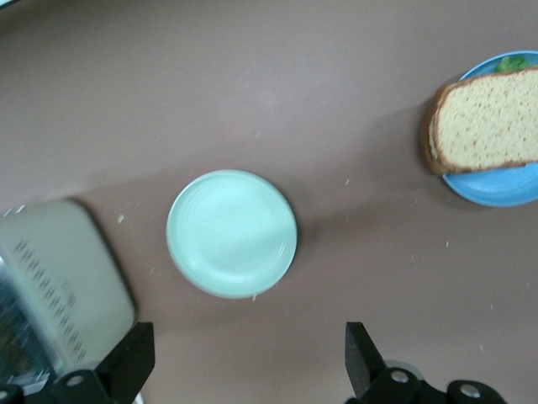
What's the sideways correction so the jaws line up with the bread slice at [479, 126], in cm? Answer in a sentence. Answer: Laterally, the bread slice at [479, 126] lies away from the gripper tips by 26.2 centimetres right.
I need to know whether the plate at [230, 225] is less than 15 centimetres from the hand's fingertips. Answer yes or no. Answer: no
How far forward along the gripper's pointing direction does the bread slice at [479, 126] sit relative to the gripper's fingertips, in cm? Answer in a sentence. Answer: The forward distance from the fingertips along the gripper's axis to the bread slice at [479, 126] is 24.1 centimetres.
